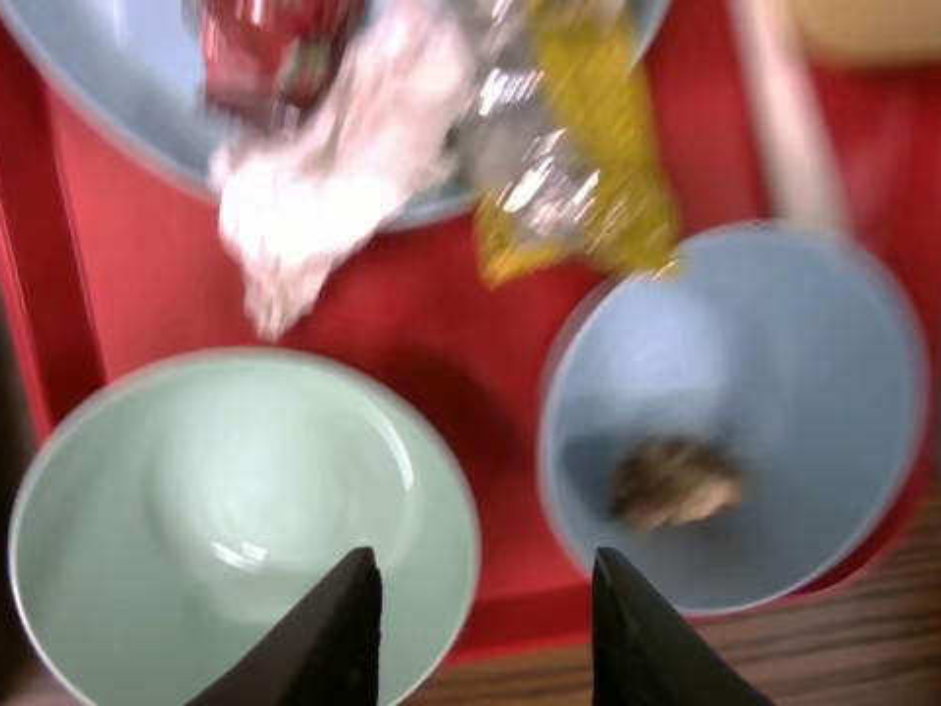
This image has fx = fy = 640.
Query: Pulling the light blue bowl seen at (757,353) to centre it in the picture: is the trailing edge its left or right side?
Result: right
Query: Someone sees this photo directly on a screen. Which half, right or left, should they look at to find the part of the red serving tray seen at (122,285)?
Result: left
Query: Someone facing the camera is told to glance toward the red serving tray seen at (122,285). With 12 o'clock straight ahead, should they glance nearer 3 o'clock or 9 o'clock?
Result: 3 o'clock
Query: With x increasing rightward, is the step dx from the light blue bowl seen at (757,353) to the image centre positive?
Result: no
